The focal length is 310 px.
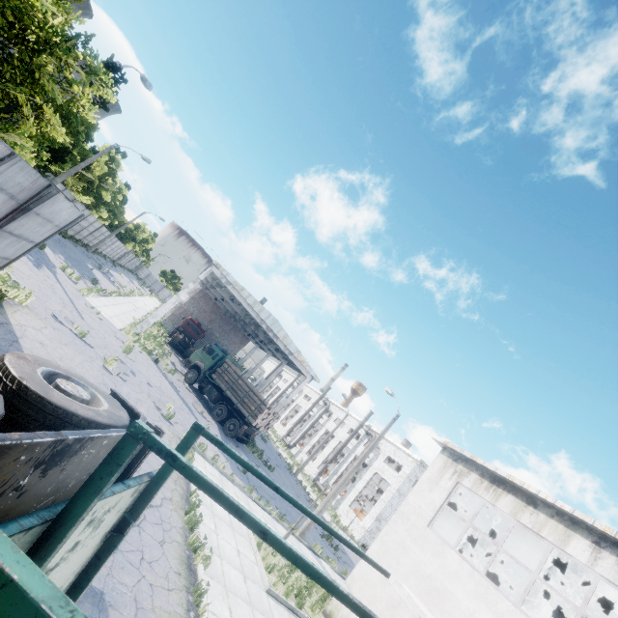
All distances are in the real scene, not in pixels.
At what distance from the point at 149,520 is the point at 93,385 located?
19.8 feet

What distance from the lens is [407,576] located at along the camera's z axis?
35.5 ft

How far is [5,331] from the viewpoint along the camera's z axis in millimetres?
8938

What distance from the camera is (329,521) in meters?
27.4

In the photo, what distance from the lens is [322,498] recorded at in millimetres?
36844

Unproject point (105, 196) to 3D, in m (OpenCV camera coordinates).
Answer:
(-23.56, -13.04, 35.81)

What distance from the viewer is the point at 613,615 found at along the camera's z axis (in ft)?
48.4

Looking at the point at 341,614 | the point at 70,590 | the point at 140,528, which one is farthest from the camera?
the point at 341,614

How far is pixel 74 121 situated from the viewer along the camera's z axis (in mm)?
10352

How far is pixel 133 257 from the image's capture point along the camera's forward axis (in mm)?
73625

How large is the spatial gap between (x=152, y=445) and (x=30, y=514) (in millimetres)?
721

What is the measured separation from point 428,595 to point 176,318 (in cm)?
4097

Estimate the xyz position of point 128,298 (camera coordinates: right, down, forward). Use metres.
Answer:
(-21.75, -1.22, 37.31)

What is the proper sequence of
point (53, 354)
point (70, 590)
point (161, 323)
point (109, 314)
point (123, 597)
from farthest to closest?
point (161, 323) → point (109, 314) → point (53, 354) → point (123, 597) → point (70, 590)

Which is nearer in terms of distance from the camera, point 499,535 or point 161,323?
point 499,535

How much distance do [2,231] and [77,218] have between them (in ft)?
9.62

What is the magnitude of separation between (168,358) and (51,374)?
24.2 m

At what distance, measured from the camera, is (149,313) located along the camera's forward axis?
42625mm

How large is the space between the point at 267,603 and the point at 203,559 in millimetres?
3113

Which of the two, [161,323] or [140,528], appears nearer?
[140,528]

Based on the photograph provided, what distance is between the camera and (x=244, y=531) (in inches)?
460

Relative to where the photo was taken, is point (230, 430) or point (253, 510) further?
point (230, 430)

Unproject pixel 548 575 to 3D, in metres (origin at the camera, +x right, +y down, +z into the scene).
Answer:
(13.23, 14.66, 17.03)
